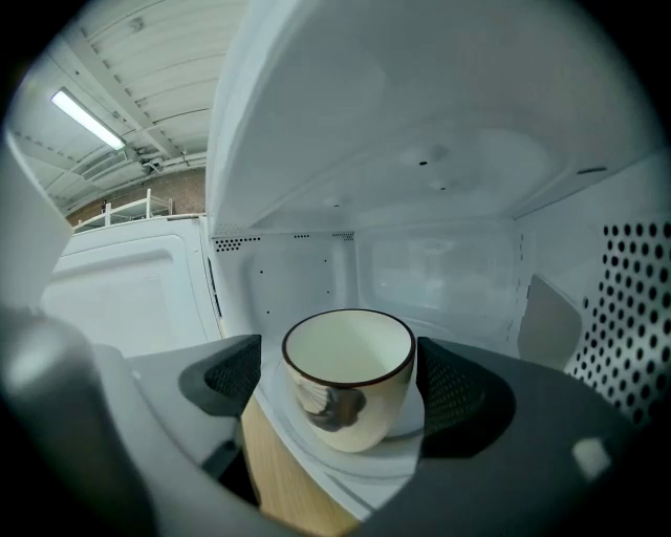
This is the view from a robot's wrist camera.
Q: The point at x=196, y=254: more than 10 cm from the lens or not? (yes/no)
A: Yes.
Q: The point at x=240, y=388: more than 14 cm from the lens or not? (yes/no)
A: No.
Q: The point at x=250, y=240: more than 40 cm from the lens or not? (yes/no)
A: No.
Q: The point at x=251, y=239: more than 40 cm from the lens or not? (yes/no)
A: No.
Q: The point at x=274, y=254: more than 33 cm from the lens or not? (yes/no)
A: No.
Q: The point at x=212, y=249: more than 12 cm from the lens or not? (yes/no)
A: Yes.
